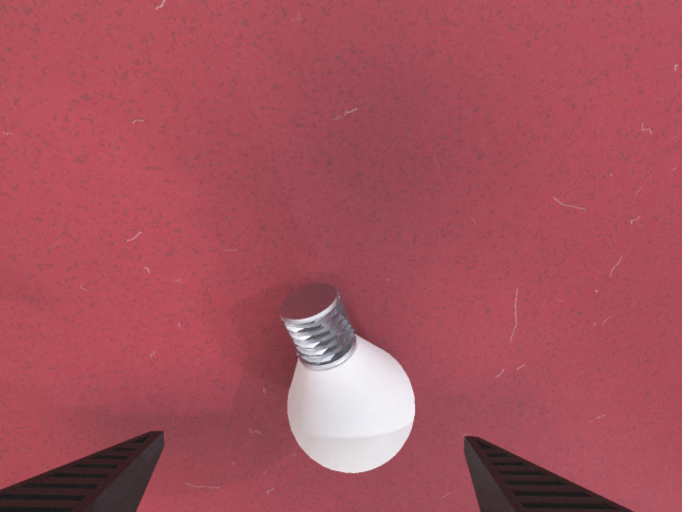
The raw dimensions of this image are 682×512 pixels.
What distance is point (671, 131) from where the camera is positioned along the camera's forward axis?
16.6 centimetres

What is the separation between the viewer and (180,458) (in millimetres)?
191

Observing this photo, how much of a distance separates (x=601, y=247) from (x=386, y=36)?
0.096 metres

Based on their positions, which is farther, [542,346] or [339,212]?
[542,346]

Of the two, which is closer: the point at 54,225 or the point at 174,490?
the point at 54,225

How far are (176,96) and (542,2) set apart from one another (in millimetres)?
93

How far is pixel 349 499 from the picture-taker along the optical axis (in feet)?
0.700

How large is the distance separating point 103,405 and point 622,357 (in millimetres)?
175

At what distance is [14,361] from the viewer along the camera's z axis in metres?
0.164

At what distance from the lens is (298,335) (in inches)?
5.84

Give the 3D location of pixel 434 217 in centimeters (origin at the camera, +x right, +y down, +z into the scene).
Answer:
(2.7, -1.1, 16.6)

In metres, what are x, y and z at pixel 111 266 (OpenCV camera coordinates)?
(-0.063, 0.003, 0.156)

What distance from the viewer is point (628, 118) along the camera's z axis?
162 millimetres

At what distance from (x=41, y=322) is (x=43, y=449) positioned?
1.87 inches

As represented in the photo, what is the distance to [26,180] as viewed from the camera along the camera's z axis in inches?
5.60

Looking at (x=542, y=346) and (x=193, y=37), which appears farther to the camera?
(x=542, y=346)

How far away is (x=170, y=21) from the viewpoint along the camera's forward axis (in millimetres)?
131

